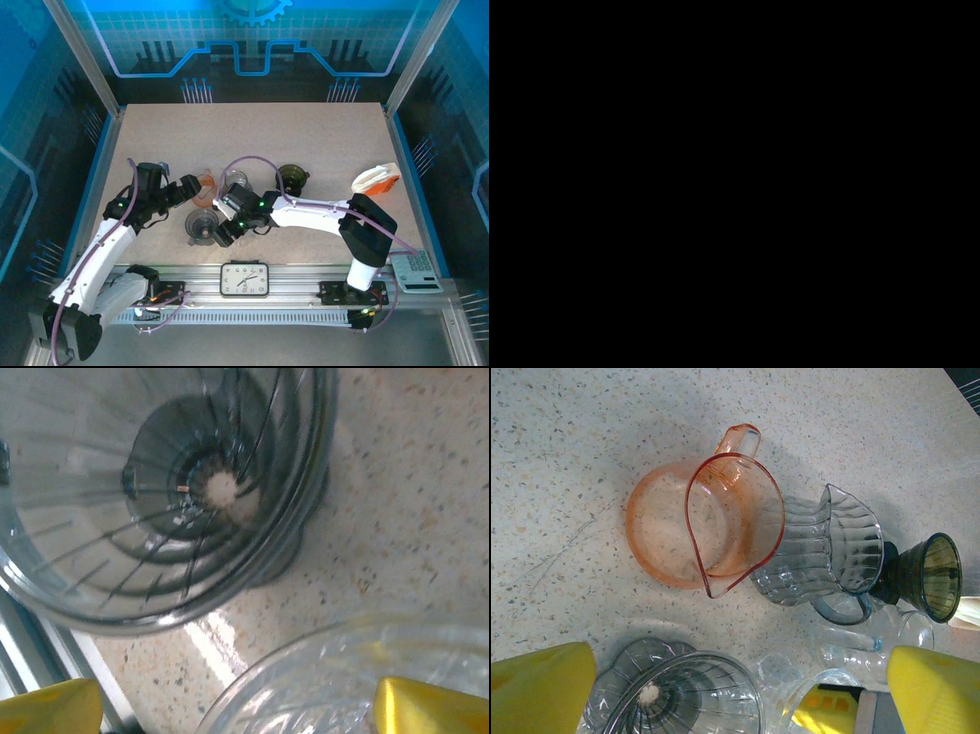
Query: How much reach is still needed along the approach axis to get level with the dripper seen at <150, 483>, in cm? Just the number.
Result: 10
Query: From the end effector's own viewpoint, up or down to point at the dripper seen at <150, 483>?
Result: up
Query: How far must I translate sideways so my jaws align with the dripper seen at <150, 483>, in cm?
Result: 4 left
